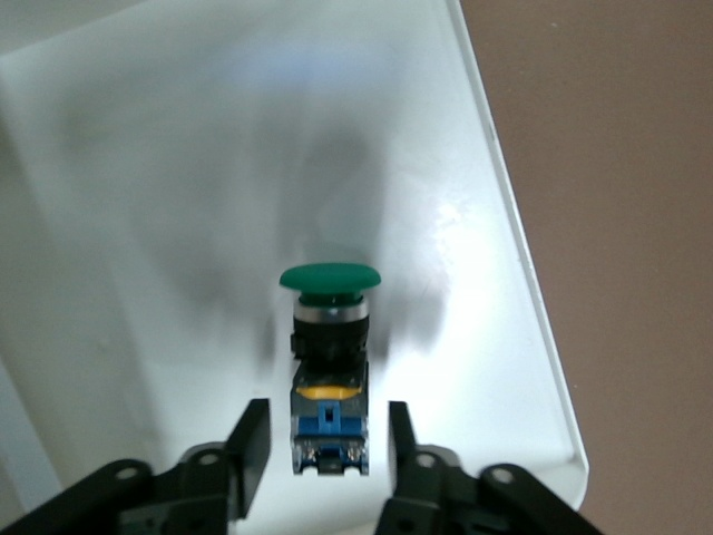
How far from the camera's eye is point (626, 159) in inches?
8.33

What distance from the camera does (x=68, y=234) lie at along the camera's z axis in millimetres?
195

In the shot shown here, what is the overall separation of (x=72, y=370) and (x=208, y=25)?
0.170m

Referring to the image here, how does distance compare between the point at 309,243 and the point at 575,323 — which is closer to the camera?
the point at 309,243

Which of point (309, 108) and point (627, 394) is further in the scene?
point (627, 394)

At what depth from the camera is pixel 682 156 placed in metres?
0.214

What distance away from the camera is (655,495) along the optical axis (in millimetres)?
236

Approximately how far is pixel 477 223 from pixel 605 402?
0.402 ft

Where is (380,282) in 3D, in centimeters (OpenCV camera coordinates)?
(1.0, 0.6, 20.1)

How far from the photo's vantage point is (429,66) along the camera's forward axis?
18.6 cm

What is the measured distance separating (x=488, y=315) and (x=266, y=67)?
0.151 m

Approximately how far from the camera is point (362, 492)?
8.51 inches

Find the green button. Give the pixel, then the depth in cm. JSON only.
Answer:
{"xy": [330, 347], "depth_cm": 18.1}

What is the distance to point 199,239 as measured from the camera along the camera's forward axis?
0.196m

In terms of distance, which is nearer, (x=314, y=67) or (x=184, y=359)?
(x=314, y=67)

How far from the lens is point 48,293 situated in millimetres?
199

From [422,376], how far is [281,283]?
8.2 centimetres

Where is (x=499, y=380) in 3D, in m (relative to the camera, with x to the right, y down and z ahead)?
(0.069, 0.055, 0.211)
